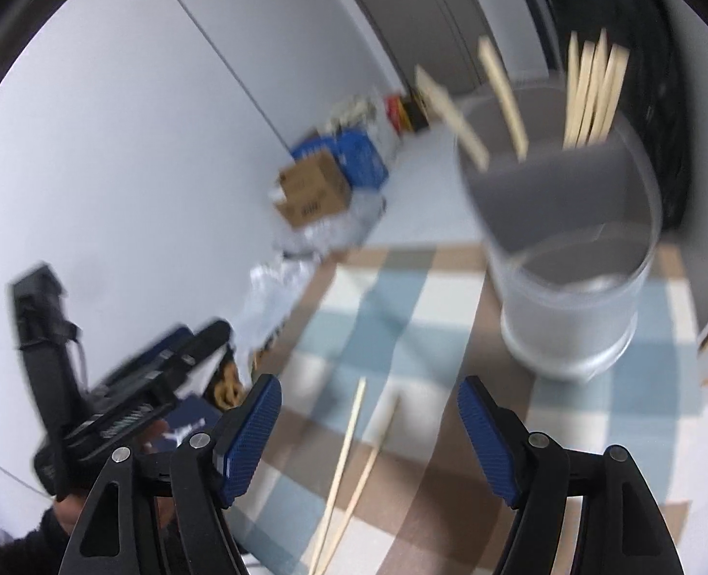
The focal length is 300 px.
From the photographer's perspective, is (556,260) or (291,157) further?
(291,157)

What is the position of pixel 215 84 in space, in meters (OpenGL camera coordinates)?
(-0.582, 0.838, -0.917)

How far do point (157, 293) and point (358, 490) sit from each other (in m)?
0.93

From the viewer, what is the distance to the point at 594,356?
0.14 metres

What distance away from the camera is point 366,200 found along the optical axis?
1178 mm

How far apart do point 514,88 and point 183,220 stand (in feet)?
3.42

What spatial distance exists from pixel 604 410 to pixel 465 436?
105mm

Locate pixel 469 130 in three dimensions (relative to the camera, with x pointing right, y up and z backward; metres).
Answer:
(0.064, 0.090, -0.144)

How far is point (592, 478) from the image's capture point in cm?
5.0

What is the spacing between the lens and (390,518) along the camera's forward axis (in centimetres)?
16.4

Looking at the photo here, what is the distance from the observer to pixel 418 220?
107.9 centimetres

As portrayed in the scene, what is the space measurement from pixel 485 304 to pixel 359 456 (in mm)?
169

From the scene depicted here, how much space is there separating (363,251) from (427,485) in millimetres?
288

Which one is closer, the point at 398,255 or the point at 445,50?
the point at 398,255

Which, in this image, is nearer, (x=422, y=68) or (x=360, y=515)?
(x=360, y=515)

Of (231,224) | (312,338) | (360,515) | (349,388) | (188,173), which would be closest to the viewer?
(360,515)

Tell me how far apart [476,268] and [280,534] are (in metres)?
0.31

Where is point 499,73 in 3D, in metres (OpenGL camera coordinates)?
(0.081, 0.125, -0.123)

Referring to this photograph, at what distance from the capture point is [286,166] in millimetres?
1249

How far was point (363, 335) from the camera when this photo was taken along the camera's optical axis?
0.29 metres

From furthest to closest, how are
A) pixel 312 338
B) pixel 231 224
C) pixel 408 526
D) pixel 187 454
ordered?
pixel 231 224, pixel 312 338, pixel 408 526, pixel 187 454

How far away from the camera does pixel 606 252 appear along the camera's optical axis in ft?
0.37

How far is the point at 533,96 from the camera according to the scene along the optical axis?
0.416ft
